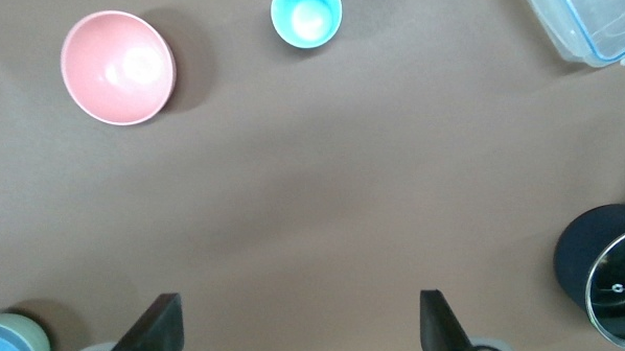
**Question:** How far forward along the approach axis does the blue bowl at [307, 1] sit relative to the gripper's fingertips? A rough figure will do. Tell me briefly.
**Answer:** Roughly 37 cm ahead of the tips.

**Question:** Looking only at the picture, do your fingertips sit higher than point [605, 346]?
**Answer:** Yes.

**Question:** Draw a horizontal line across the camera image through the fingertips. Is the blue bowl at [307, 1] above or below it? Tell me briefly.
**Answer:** In the camera image, the blue bowl at [307, 1] is above the fingertips.

